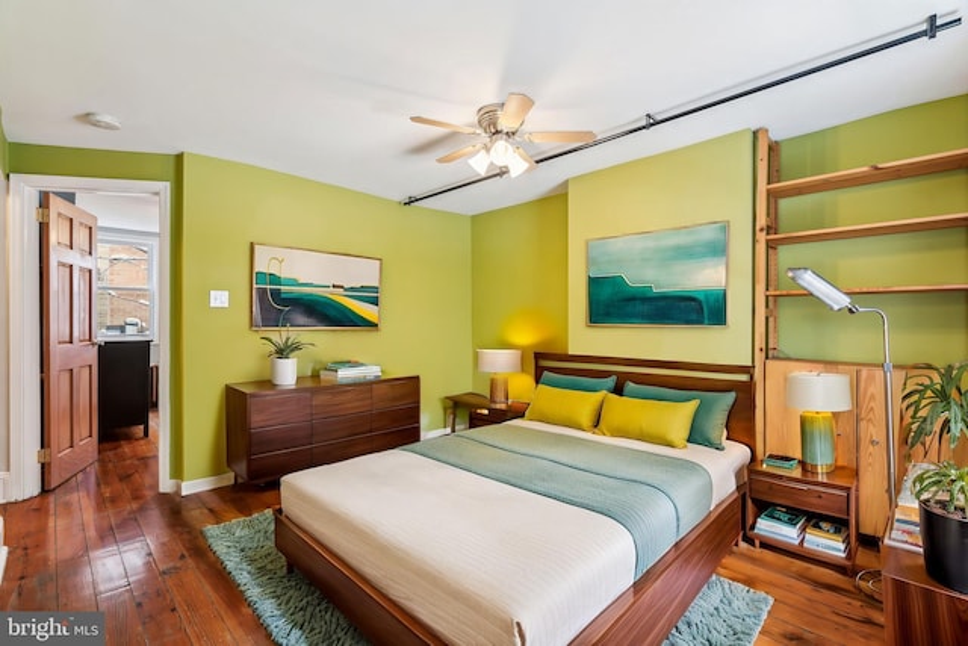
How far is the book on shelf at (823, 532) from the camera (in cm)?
243.2
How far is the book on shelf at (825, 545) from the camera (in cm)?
238.1
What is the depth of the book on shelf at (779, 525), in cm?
255.5
